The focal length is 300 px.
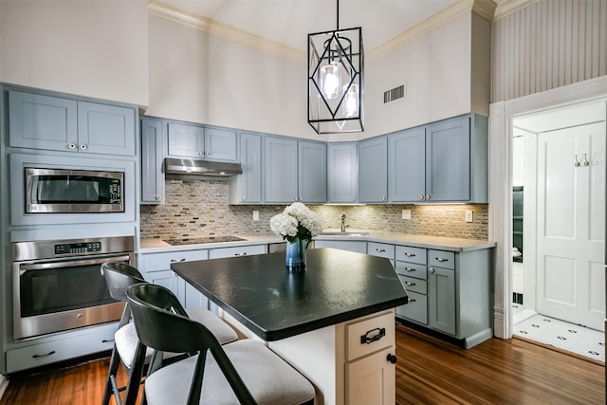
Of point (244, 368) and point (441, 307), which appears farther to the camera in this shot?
point (441, 307)

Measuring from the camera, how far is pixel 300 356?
1299 millimetres

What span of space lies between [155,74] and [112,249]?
5.91ft

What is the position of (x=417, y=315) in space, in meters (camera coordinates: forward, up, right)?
(3.14, -1.16, 1.18)

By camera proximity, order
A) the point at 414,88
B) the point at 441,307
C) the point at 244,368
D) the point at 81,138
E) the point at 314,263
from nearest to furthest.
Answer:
the point at 244,368, the point at 314,263, the point at 81,138, the point at 441,307, the point at 414,88

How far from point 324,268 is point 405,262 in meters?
1.72

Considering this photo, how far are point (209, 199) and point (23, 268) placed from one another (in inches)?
70.6

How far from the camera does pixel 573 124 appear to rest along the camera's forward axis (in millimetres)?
3354

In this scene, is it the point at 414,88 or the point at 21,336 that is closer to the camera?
the point at 21,336

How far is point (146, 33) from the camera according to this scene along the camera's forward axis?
2654mm

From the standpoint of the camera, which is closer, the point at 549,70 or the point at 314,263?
the point at 314,263

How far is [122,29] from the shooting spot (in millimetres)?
2564

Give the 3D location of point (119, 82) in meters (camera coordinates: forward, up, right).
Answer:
(2.56, 1.01, -1.55)

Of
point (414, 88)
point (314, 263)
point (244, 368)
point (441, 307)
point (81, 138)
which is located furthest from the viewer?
point (414, 88)

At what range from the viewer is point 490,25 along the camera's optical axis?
3154 mm

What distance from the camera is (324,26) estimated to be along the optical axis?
3.38 meters

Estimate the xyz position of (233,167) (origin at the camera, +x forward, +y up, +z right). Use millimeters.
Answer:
(3436, 396, -787)

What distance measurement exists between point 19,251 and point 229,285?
1.90 m

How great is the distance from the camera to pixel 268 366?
3.89 feet

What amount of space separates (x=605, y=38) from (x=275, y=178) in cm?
326

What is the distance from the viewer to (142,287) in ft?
3.92

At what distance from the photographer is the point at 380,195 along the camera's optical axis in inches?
154

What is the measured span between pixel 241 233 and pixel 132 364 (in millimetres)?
2701
